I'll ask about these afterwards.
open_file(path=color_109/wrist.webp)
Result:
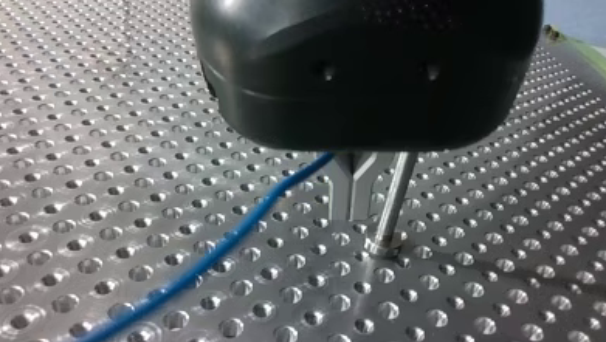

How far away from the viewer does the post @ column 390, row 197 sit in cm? 20.5 cm
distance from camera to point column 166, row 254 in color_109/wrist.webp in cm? 19.9 cm
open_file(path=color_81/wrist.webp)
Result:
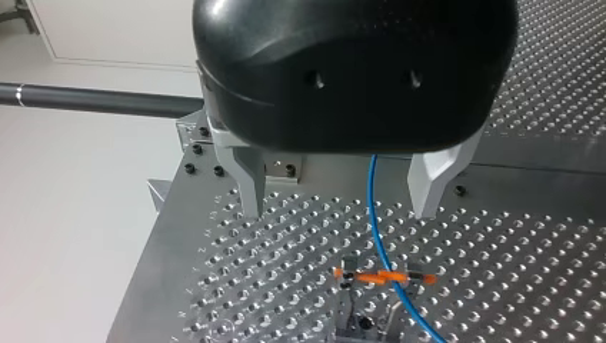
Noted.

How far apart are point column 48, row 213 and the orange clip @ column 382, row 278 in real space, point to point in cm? 138.2 cm
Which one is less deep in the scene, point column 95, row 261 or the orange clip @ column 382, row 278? the orange clip @ column 382, row 278
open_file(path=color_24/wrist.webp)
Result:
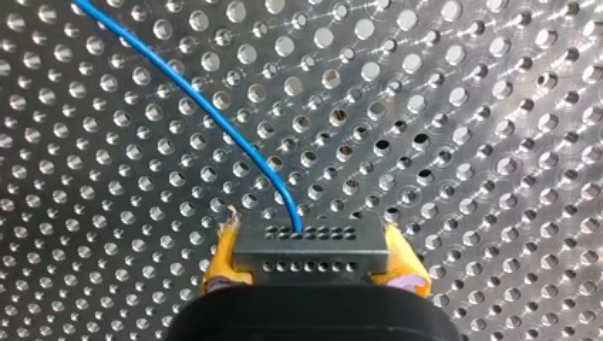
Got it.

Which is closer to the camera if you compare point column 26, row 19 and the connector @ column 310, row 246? the connector @ column 310, row 246
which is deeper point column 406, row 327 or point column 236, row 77 point column 236, row 77
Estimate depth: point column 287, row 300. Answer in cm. 8.2 cm
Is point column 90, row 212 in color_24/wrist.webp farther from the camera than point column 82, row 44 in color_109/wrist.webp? nope
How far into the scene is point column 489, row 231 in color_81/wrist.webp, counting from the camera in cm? 39.9 cm
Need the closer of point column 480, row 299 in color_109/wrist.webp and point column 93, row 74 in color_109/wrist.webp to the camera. point column 480, row 299 in color_109/wrist.webp
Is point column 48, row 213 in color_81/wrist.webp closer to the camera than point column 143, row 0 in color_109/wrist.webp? nope
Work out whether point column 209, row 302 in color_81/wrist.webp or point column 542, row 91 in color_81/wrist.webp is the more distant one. point column 542, row 91 in color_81/wrist.webp
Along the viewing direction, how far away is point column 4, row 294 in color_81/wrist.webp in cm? 111.3 cm
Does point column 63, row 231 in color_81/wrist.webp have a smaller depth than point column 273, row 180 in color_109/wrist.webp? nope
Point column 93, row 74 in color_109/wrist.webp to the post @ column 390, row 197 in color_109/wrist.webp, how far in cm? 24.1 cm
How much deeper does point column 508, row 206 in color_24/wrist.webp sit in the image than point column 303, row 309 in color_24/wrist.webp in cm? 15.0 cm
